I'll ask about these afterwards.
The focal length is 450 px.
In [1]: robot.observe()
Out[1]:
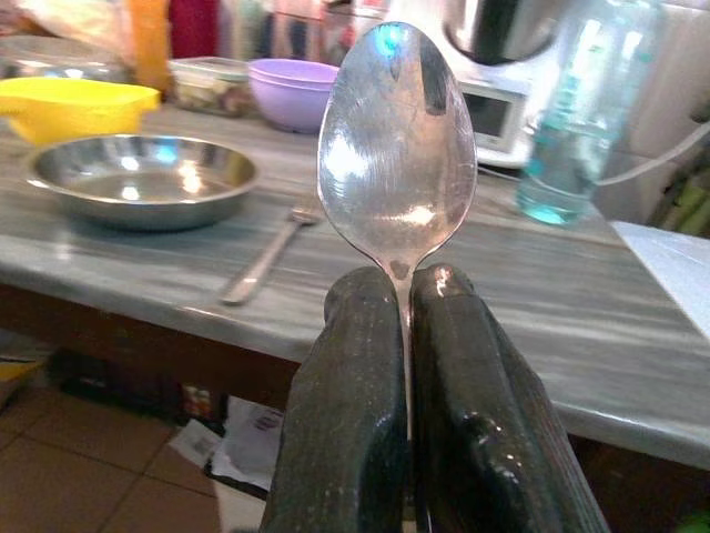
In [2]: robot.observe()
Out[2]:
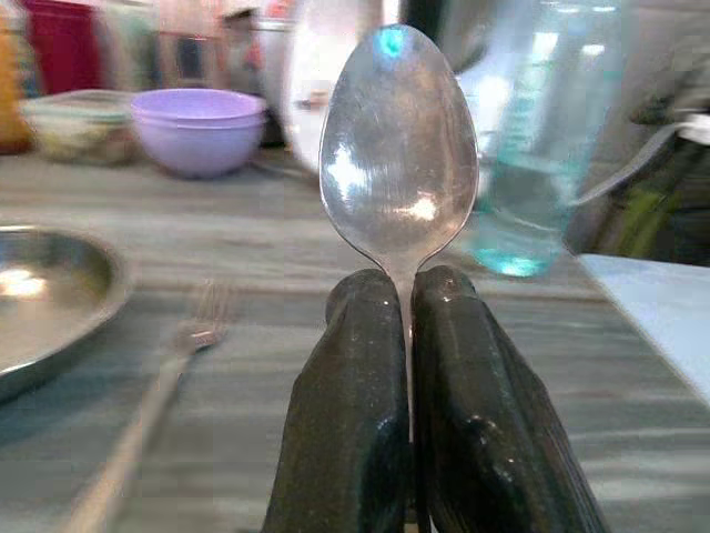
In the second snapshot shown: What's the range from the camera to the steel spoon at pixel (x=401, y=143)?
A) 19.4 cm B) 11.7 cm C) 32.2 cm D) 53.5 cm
B) 11.7 cm
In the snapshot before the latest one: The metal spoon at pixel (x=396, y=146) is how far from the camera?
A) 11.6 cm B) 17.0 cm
A) 11.6 cm
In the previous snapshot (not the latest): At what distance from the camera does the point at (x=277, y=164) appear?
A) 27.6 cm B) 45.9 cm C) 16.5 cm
B) 45.9 cm
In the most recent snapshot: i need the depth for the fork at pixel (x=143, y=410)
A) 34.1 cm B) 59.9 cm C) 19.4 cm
C) 19.4 cm
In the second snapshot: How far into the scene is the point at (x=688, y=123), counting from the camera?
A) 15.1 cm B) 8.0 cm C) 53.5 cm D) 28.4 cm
C) 53.5 cm
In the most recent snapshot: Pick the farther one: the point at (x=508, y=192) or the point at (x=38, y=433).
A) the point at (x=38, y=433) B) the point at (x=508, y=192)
B) the point at (x=508, y=192)
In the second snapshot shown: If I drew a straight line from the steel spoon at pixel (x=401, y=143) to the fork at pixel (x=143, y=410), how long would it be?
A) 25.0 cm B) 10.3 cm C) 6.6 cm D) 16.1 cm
D) 16.1 cm
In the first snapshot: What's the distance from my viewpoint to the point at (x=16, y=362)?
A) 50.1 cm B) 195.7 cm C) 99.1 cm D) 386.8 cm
C) 99.1 cm
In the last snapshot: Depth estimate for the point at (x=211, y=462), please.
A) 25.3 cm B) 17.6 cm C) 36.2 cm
B) 17.6 cm
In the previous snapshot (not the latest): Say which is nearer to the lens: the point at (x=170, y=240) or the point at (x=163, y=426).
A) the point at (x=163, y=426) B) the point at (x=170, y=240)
B) the point at (x=170, y=240)
